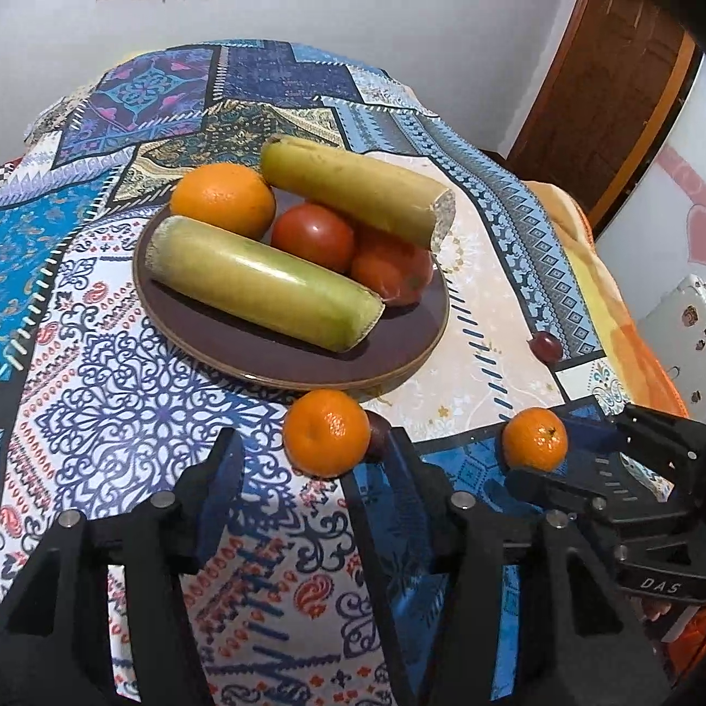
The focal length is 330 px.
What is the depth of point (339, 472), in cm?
12.4
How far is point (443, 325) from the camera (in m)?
0.180
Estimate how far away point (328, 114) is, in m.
0.334
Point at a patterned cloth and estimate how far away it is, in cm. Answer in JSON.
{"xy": [41, 395], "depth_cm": 12.9}
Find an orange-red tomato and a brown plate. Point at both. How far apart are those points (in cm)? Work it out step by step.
Orange-red tomato: at (306, 231), depth ~ 16.1 cm
Brown plate: at (249, 351), depth ~ 15.2 cm
Gap in the image plane ~ 6.6 cm
Depth gap = 16.1 - 15.2 = 0.9 cm
Distance = sqrt(gap in the image plane**2 + depth gap**2) = sqrt(6.6**2 + 0.9**2) = 6.7 cm
